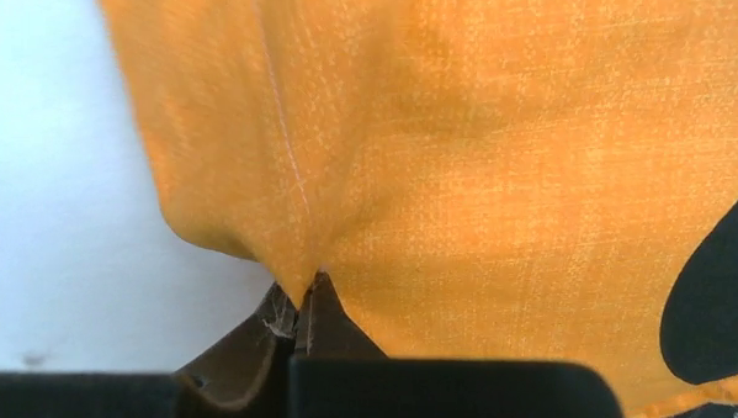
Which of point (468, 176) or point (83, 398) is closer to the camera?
point (83, 398)

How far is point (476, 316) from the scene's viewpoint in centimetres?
16.5

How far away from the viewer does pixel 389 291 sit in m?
0.157

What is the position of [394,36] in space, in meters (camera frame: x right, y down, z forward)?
(0.006, -0.043, 0.134)

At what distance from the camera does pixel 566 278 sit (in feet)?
0.528

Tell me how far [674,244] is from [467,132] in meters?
0.074

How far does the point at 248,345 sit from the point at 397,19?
3.42 inches

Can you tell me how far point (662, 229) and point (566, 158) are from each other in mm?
38

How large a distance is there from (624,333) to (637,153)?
2.38 inches

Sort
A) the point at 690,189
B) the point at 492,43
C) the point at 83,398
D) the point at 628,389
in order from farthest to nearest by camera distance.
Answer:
the point at 628,389, the point at 690,189, the point at 492,43, the point at 83,398

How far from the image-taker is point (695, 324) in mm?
183

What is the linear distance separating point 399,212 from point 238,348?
72 millimetres

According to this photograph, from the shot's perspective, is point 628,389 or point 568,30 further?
point 628,389

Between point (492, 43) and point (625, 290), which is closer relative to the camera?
point (492, 43)

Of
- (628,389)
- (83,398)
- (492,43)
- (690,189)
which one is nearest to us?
(83,398)

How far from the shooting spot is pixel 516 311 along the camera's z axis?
166mm

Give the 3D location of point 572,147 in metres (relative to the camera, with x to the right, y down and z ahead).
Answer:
(0.056, -0.017, 0.152)

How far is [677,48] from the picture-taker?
149 millimetres

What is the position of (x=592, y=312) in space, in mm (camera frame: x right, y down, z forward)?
(69, 32, 170)

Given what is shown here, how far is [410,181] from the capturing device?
0.148 meters

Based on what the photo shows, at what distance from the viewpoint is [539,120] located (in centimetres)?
14.8

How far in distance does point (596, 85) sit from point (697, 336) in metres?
0.099

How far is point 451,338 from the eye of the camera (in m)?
0.168
